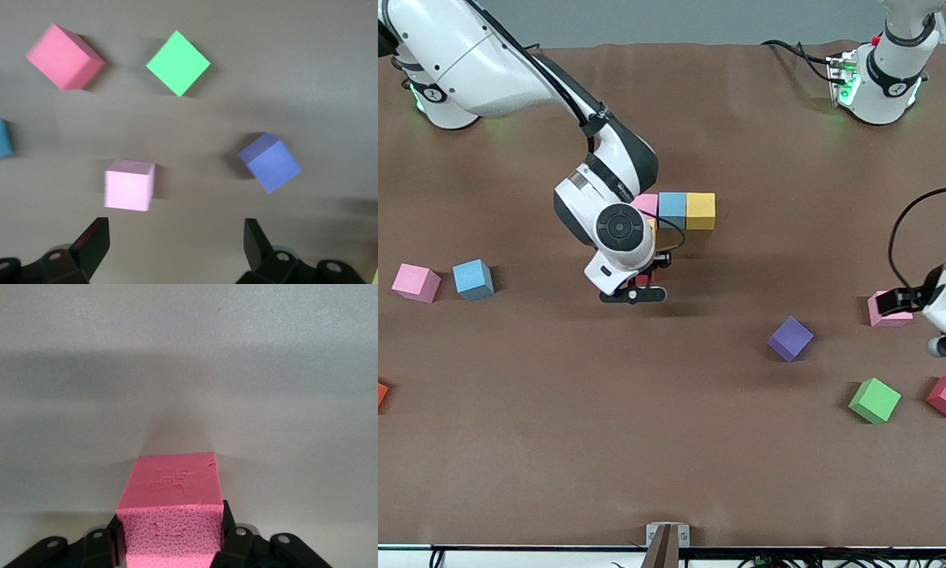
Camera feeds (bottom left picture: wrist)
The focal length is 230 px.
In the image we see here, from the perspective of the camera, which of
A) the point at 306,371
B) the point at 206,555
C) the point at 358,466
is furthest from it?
the point at 358,466

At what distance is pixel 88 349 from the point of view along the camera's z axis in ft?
0.490

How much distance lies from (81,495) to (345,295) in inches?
9.27

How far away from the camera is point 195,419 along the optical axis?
165 millimetres

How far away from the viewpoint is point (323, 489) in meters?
0.185

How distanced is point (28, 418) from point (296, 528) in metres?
0.234

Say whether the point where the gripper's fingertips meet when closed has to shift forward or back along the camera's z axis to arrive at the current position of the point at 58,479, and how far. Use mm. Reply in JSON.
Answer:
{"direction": "forward", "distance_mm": 20}

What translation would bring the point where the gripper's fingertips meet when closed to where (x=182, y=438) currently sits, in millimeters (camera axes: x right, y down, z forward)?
(5, -51, 6)

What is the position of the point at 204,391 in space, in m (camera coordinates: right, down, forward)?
(0.009, -0.025, 0.158)

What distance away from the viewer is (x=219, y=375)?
0.507 feet

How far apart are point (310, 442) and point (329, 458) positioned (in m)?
0.021

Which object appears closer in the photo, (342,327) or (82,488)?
(342,327)

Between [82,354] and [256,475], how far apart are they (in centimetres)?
15.4

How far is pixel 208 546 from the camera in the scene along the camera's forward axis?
12.6 centimetres

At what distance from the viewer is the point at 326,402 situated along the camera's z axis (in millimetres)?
160

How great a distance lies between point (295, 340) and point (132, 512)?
0.471 ft

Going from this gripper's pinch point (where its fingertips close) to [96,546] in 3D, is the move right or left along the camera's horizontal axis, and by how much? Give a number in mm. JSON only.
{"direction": "left", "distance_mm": 32}

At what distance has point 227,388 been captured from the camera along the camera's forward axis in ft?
0.516

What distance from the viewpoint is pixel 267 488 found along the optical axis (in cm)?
18.5

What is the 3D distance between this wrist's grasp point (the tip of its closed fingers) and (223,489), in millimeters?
44

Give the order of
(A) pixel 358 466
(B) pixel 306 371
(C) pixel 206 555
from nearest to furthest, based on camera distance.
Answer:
1. (C) pixel 206 555
2. (B) pixel 306 371
3. (A) pixel 358 466

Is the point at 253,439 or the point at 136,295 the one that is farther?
the point at 253,439

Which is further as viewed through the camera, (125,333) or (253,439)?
(253,439)

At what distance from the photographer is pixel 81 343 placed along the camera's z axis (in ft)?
0.486

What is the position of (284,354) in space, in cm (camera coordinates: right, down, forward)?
(6.2, -4.7, 14.9)

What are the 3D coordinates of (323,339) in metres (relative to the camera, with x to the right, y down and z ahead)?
(0.086, -0.056, 0.146)

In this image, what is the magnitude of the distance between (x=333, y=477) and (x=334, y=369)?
0.086m
